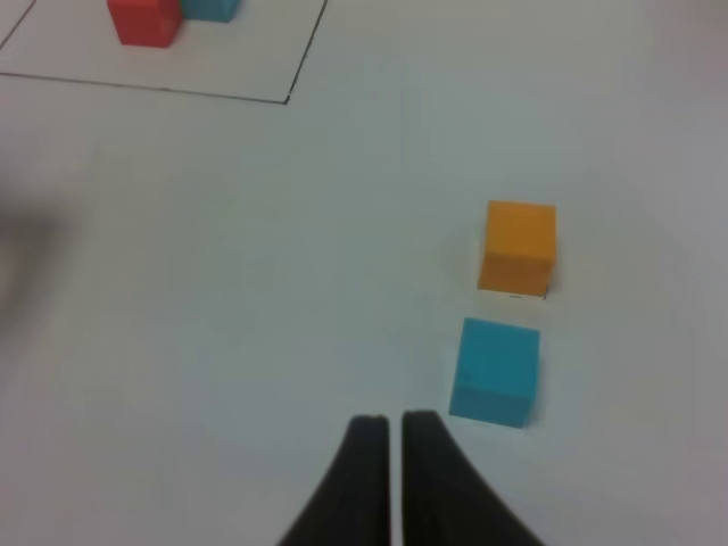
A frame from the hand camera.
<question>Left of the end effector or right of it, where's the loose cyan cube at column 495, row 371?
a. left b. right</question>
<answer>b.</answer>
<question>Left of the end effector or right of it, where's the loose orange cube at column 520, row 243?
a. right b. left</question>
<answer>a.</answer>
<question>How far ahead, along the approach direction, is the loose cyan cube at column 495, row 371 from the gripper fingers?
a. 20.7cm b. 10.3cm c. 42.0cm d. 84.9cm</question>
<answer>a.</answer>
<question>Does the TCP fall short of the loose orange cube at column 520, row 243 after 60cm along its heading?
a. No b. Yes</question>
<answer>a.</answer>
